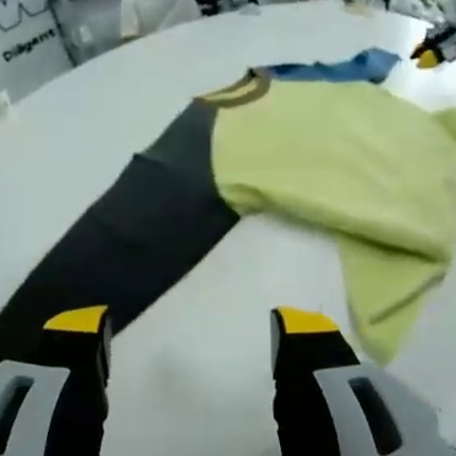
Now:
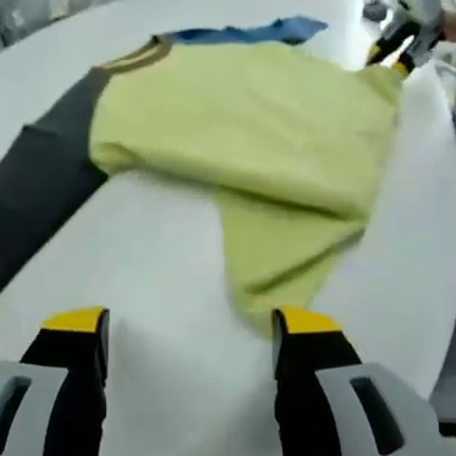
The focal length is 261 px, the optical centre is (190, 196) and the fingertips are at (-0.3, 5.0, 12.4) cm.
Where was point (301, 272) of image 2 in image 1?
[401, 308]
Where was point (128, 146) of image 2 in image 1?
[261, 189]
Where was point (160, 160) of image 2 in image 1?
[289, 204]
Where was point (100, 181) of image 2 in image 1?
[233, 221]
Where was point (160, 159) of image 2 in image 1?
[289, 203]
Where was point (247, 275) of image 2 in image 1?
[363, 311]
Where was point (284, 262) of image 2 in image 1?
[389, 299]
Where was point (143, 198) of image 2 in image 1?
[275, 240]
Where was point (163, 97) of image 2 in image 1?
[276, 137]
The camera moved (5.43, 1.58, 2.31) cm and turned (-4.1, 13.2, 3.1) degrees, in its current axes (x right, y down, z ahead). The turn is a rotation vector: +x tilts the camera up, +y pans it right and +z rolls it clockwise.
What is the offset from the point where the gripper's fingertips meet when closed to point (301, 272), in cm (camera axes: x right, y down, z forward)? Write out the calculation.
Same point in image 1: (401, 308)
Lens distortion: too large to triangulate
Estimated depth ≈ 14.2 cm
Right of the camera ≈ 6.6 cm
Down from the camera ≈ 4.5 cm
Offset = (right, down, depth) - fingertips = (6.6, 4.5, 14.2) - (-0.3, 5.0, 12.4) = (6.9, -0.5, 1.8) cm
Between the fingers? no
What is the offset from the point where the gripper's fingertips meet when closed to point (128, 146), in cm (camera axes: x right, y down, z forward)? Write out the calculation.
Same point in image 1: (261, 189)
Lens distortion: small
Without the rotation = (261, 189) rotated by (4.1, -13.2, -3.1) degrees = (198, 169)
Shift in x = 198 - 128 = 70 px
Pixels from centre = 198 - 190 = 8 px
Depth = (focal length · move right - pixels from centre · move ahead) / shift = (261 · 5.43 - 8 · 2.31) / 70 = (1417.23 - 18.48) / 70 = 1398.75 / 70 = 20.0 cm
Right of the camera ≈ -4.9 cm
Down from the camera ≈ -4.0 cm
Offset = (right, down, depth) - fingertips = (-4.9, -4.0, 20.0) - (-0.3, 5.0, 12.4) = (-4.6, -9.0, 7.6) cm
Between the fingers? no
